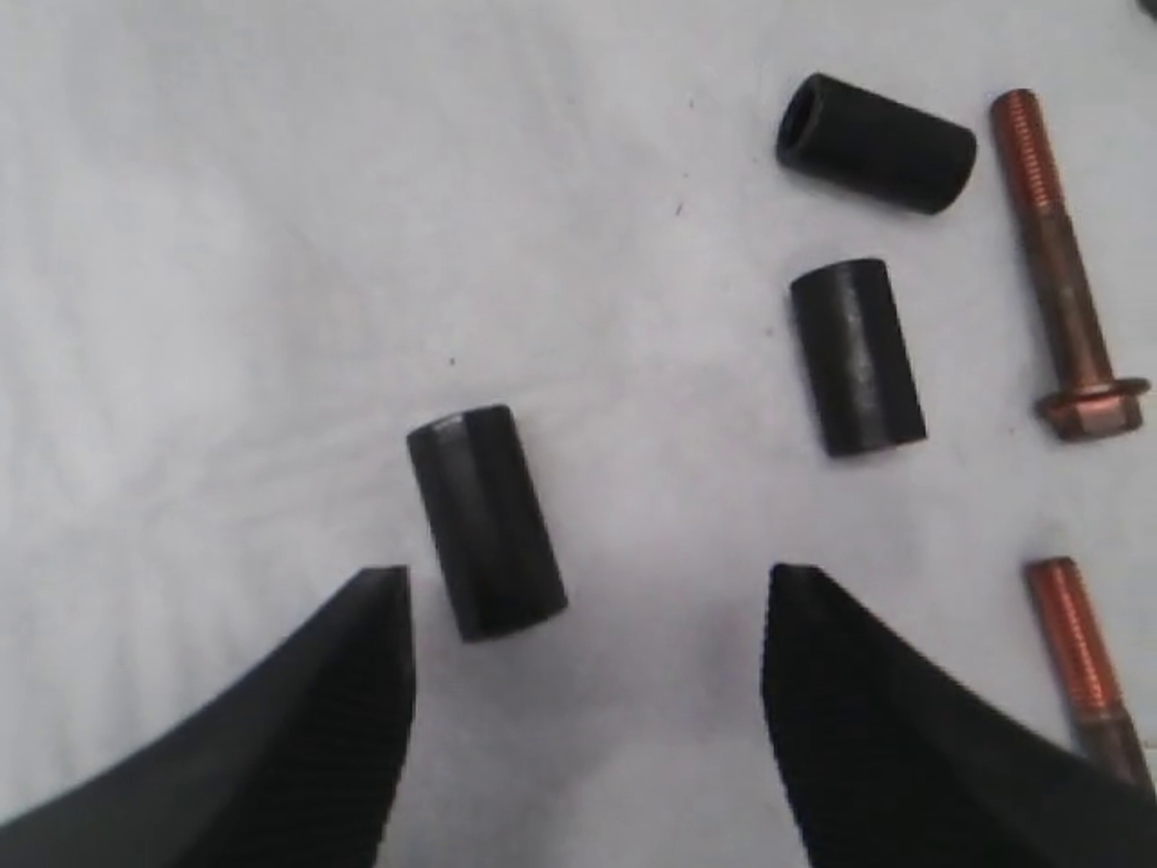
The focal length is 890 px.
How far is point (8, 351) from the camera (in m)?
0.131
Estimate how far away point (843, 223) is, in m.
0.172
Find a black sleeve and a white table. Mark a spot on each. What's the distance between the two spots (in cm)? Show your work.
Black sleeve: pixel (483, 523), depth: about 13.2 cm
White table: pixel (235, 235), depth: about 14.2 cm
Gap across the image: about 6.0 cm
Depth gap = 14.2 - 13.2 = 1.0 cm
Straight-line distance = sqrt(gap across the image^2 + depth gap^2) = sqrt(6.0^2 + 1.0^2) = 6.1 cm
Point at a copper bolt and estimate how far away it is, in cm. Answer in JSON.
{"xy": [1063, 264], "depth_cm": 17.1}
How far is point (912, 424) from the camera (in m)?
0.155
